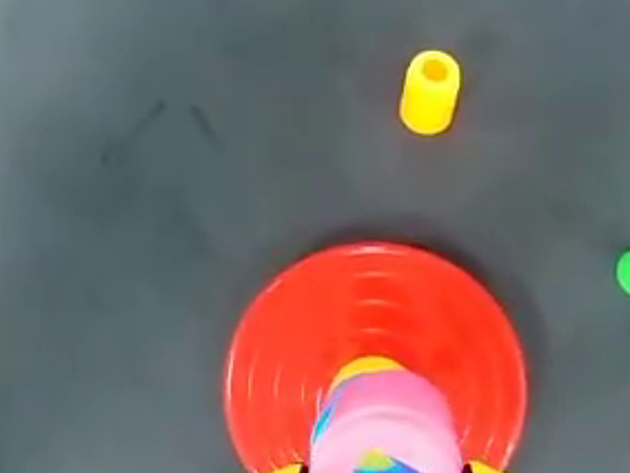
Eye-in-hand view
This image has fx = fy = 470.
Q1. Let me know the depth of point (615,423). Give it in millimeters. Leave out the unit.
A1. 227

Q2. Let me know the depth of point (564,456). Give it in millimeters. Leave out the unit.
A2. 230

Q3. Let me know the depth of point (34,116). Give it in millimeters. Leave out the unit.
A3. 324

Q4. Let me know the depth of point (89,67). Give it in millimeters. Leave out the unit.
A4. 321

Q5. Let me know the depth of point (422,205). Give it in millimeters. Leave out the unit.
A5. 267

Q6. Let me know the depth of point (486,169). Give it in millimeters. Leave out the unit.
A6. 264

